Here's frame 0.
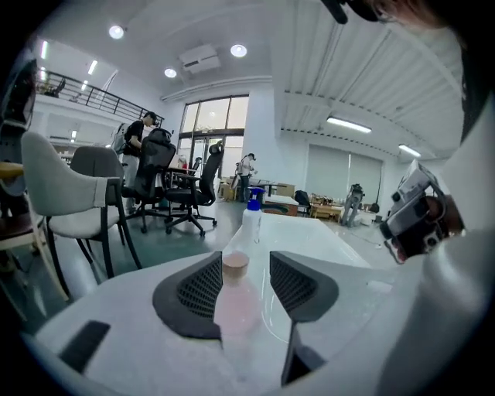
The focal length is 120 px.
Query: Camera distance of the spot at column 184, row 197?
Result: ~116.0 cm
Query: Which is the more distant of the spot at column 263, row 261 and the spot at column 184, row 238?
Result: the spot at column 184, row 238
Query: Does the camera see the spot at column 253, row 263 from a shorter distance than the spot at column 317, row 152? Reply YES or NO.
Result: YES
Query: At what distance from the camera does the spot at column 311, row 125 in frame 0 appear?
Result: ~307.6 cm
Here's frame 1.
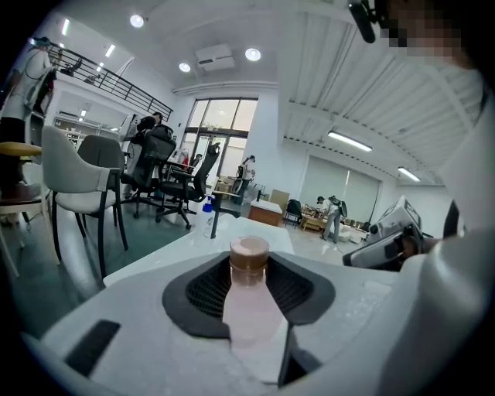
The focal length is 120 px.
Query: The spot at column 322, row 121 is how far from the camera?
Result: ~229.5 cm
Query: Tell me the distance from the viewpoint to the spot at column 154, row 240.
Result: ~92.5 cm
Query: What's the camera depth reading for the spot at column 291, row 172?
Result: ~405.5 cm
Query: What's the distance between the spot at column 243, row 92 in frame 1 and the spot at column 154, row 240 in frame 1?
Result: ~582.0 cm
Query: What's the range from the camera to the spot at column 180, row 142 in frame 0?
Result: ~502.1 cm
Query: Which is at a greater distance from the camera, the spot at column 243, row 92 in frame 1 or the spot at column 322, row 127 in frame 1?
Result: the spot at column 243, row 92 in frame 1
